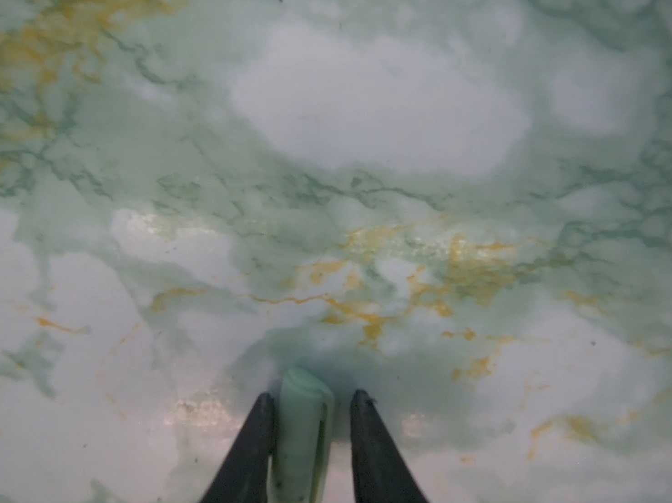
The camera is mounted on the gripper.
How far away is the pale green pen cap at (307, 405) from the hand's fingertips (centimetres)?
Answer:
My estimate: 0.7 cm.
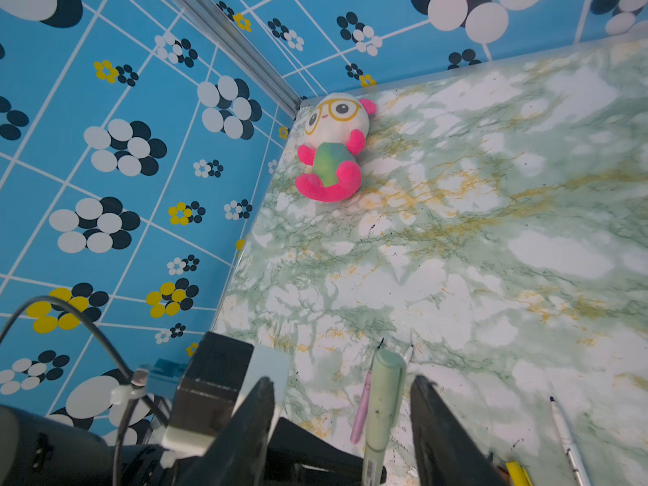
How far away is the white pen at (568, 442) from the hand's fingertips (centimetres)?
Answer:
My estimate: 26.1 cm.
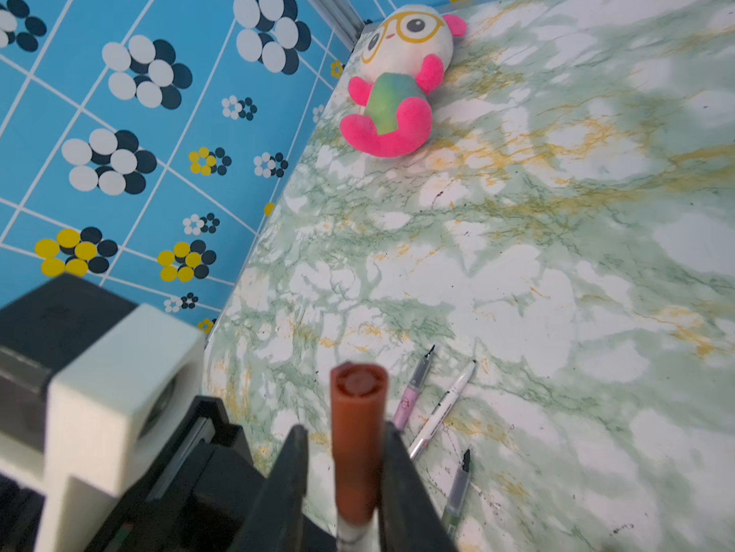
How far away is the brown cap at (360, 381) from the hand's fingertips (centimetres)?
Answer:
My estimate: 3.5 cm.
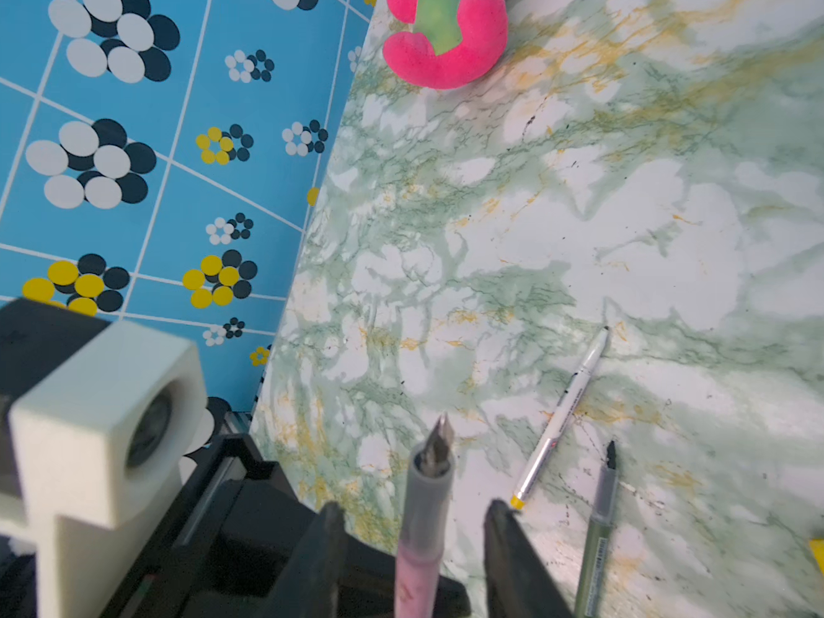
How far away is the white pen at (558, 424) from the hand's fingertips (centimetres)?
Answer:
My estimate: 20.5 cm.
